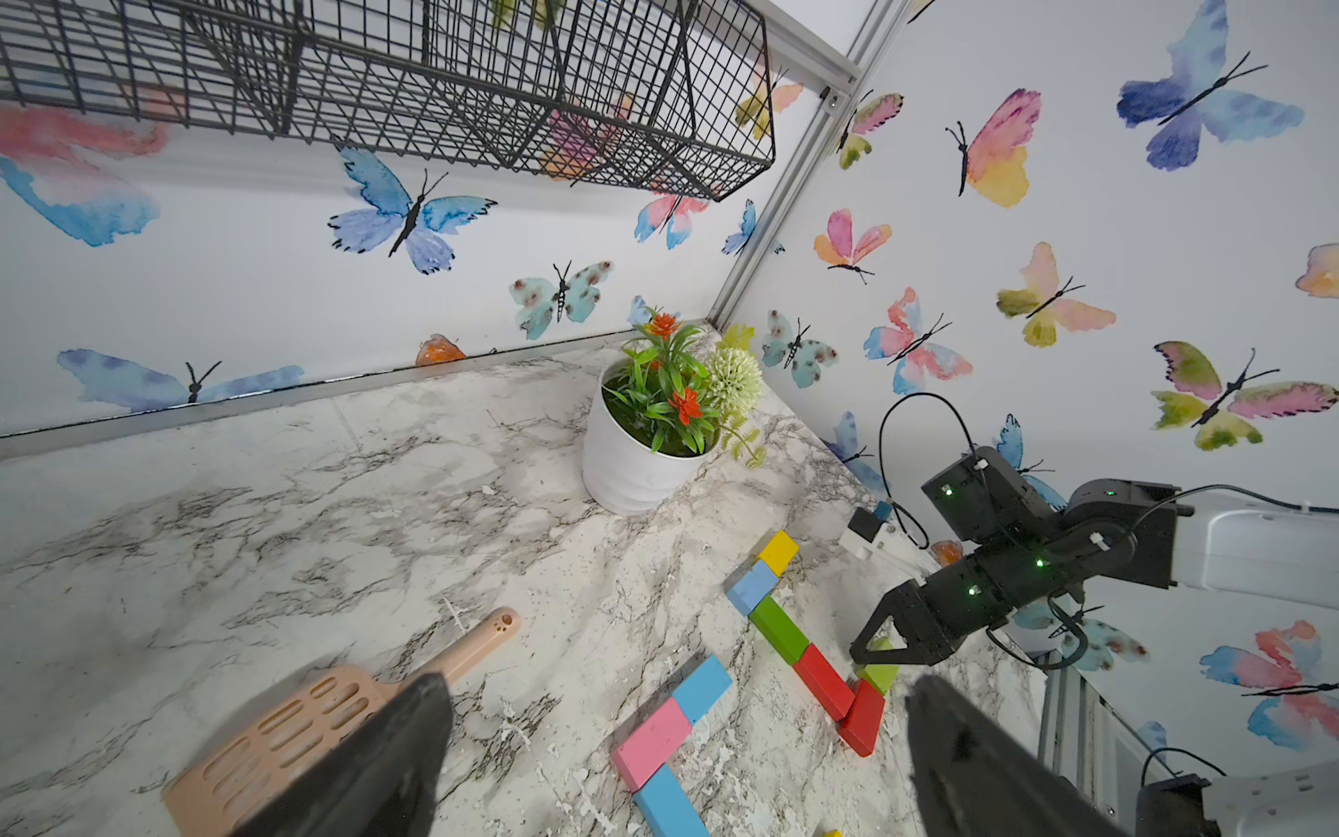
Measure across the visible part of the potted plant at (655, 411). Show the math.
Physical size ≈ 15.2 cm
Opposite edges: (590, 411), (750, 411)
Size in the image = 750 - 590 = 160 px
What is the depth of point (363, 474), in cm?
40.1
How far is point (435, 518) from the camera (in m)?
0.404
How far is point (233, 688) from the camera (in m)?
0.283
